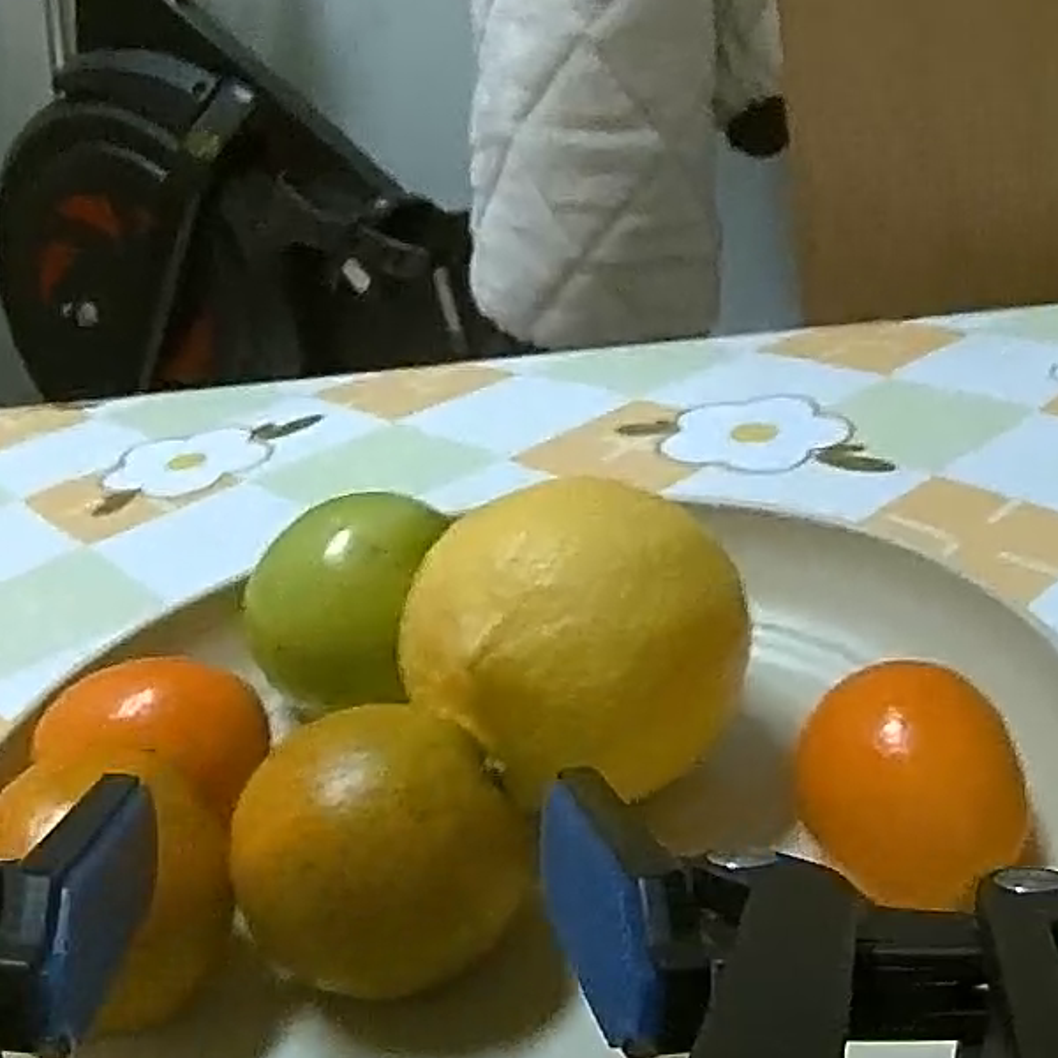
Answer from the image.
Give an estimate of the distance between the green fruit at (341, 591) and the plate at (976, 618).
11.7cm
From the camera, how far is the dull orange at (376, 847)?
17.4cm
Find the true width of the dull orange at (376, 847).
4.3cm
Can you estimate how far the dull orange at (376, 847) is from the bright orange at (914, 785)?
7.7cm
The bright orange at (914, 785) and the green fruit: which of them is farther from the lens?
The green fruit
